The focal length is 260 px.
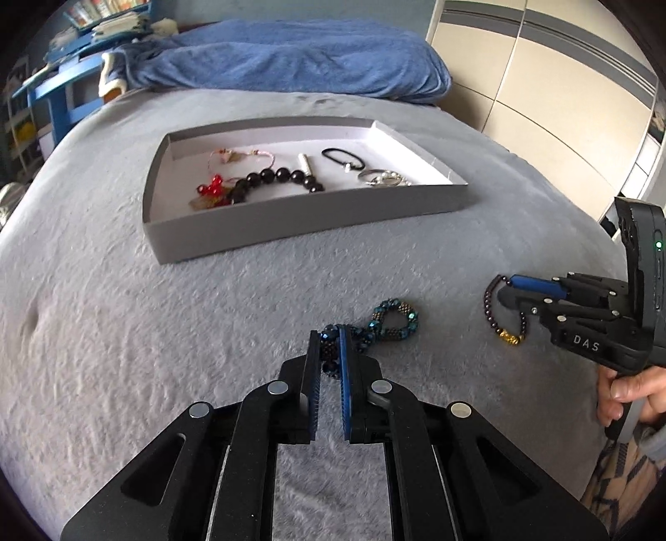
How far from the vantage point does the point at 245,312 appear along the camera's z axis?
137 millimetres

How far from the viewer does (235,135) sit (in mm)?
263

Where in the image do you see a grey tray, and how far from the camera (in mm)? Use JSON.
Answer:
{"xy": [291, 225], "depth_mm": 173}

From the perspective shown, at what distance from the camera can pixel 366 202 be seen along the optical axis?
0.611 ft

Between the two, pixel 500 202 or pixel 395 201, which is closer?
pixel 395 201

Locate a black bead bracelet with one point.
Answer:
(275, 177)

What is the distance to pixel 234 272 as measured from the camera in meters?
0.154

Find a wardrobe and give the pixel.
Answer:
(562, 83)

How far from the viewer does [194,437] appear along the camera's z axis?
51 mm

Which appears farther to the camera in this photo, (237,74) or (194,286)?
(237,74)

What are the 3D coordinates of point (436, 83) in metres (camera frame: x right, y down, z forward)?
(0.413, -0.768, 0.755)

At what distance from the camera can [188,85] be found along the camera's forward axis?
0.584m

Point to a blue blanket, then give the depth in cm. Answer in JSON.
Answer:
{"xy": [291, 58], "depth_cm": 65.1}

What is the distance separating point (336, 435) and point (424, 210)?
206 mm

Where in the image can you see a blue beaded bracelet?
(393, 321)

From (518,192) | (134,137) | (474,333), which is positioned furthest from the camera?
(518,192)

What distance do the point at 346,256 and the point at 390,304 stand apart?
0.155 ft

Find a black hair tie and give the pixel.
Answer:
(339, 158)

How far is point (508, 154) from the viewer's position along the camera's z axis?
0.598m

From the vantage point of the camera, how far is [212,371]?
0.111 m

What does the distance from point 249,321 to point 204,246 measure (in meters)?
0.060

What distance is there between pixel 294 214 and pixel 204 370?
0.362 ft

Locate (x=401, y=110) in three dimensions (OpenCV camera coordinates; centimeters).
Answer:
(21.8, -52.6, 67.5)
